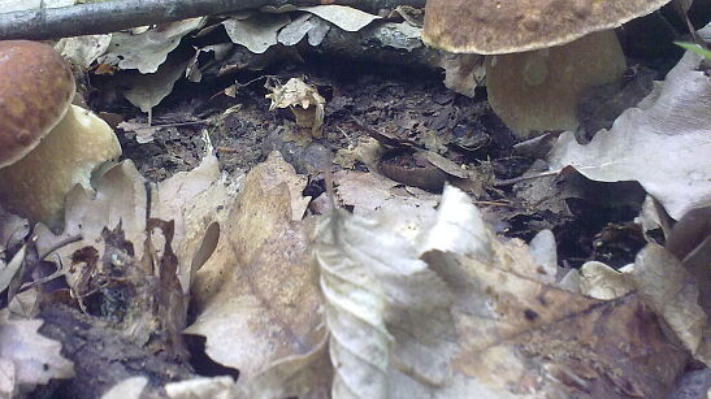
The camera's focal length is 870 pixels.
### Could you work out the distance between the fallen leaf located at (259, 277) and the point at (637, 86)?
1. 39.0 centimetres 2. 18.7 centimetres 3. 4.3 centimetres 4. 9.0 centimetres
2. 18.7 centimetres

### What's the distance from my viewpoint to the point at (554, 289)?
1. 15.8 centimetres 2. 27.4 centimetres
2. 27.4 centimetres

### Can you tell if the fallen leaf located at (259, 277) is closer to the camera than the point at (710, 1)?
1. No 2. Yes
2. Yes

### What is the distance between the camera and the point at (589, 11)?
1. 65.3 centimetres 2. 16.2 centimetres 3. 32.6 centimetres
3. 32.6 centimetres

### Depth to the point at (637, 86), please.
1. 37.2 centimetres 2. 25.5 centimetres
1. 37.2 centimetres

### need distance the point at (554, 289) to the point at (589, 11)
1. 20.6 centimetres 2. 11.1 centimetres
2. 11.1 centimetres

